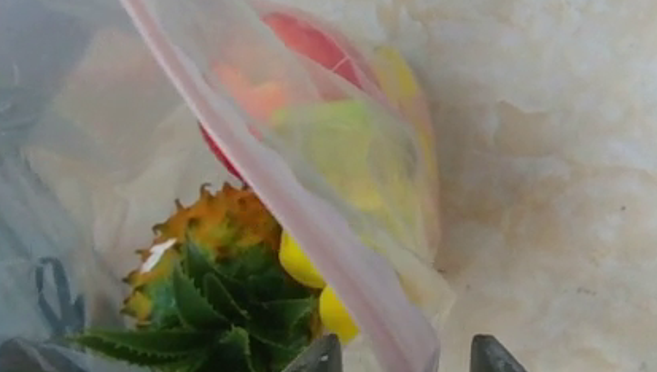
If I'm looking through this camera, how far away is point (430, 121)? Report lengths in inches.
about 15.3 inches
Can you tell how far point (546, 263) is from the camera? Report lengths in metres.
about 0.335 metres
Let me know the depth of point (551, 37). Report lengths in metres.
about 0.361 metres
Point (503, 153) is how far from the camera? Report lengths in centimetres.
about 36.1 centimetres
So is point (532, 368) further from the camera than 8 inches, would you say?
yes
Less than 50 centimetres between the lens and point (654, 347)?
yes
